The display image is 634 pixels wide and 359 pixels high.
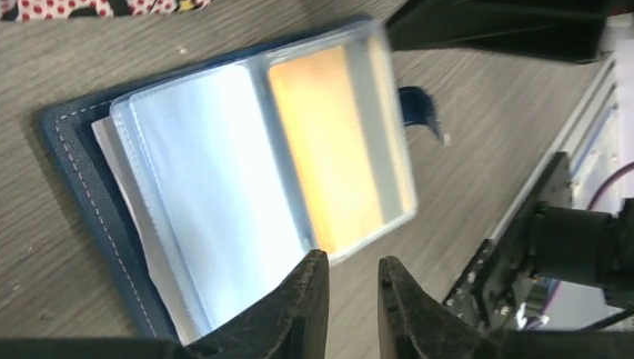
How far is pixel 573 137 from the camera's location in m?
0.486

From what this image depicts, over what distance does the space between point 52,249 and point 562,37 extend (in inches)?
7.25

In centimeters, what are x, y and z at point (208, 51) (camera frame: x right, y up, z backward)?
(-3.9, 4.6, -18.1)

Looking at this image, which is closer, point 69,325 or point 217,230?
point 69,325

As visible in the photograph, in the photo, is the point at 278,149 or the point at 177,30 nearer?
the point at 177,30

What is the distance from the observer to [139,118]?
15.0 centimetres

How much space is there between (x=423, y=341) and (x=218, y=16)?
0.484 ft

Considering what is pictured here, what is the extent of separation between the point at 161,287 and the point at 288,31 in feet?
0.375

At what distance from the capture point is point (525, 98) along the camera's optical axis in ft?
1.272

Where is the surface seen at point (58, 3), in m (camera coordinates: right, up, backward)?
(-0.072, 0.049, -0.144)

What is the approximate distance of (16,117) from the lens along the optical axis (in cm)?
14.0

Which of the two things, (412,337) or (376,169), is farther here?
(376,169)

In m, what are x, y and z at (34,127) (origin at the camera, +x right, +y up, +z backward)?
(-0.080, 0.015, -0.144)

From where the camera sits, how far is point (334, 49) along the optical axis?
0.201 m

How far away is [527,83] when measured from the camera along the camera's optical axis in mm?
390

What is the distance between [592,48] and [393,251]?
5.86 inches

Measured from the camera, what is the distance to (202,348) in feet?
0.243

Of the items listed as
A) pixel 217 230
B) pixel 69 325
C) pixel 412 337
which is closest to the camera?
pixel 412 337

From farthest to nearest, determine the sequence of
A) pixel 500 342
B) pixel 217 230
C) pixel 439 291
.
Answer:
pixel 439 291, pixel 217 230, pixel 500 342

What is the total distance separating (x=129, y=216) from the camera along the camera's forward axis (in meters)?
0.154

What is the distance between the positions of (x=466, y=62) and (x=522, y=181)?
13.7cm

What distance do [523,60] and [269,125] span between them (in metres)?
0.275

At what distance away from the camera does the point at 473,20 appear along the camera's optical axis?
173 mm
